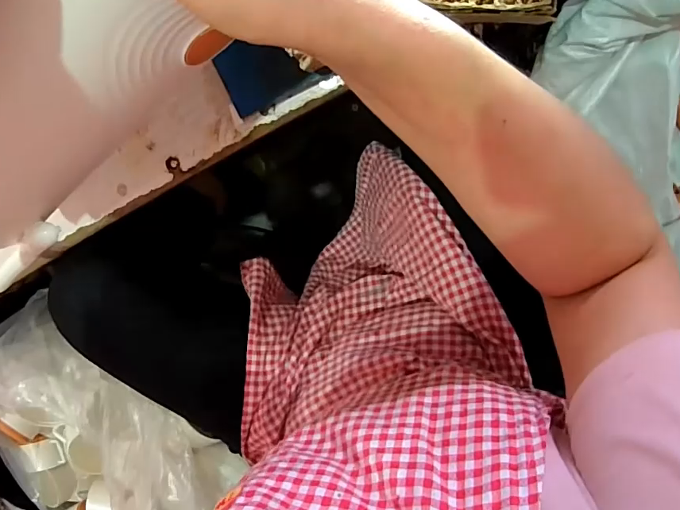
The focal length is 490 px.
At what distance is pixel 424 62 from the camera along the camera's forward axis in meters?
0.170

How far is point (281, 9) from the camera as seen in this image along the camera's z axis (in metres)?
0.150

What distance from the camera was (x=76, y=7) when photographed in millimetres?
175

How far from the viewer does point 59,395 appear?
54.6 cm

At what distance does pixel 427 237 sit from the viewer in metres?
0.470

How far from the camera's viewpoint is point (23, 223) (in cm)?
28.8

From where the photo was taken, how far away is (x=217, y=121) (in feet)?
1.338

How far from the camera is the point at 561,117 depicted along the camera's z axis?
7.89 inches

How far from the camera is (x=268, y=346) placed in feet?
1.666
